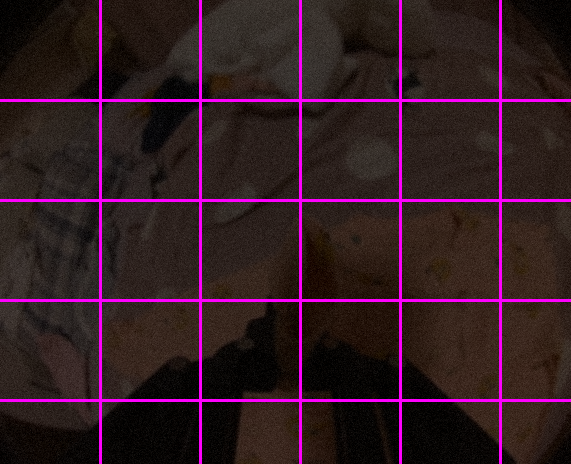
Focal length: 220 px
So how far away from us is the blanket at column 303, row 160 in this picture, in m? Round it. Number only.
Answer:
0.26
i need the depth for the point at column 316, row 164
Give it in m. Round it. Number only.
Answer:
0.26
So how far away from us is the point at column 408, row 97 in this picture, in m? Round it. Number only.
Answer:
0.24
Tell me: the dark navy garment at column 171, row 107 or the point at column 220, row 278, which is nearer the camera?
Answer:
point at column 220, row 278
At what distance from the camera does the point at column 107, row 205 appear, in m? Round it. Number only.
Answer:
0.47
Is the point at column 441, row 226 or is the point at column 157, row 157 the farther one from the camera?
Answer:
point at column 157, row 157
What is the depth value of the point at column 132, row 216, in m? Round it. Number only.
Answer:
0.42
